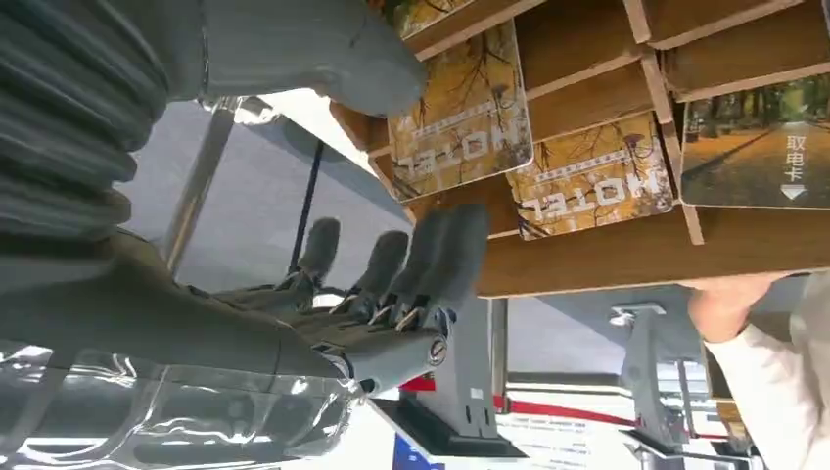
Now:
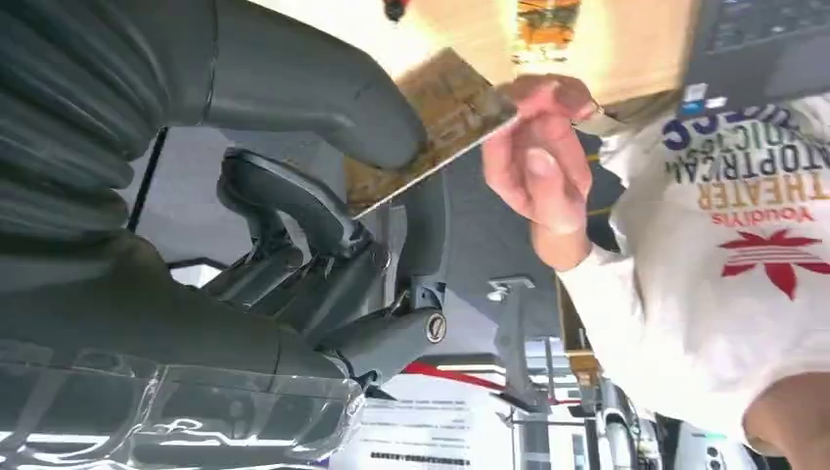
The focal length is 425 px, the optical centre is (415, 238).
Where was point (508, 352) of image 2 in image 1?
[638, 386]
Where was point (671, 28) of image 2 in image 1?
out of view
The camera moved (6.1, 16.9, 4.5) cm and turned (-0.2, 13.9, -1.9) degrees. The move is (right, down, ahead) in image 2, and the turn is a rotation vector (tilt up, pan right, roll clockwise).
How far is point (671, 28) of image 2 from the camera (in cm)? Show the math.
Match in image 1: out of view, so can't triangulate
Depth ≈ 37.6 cm
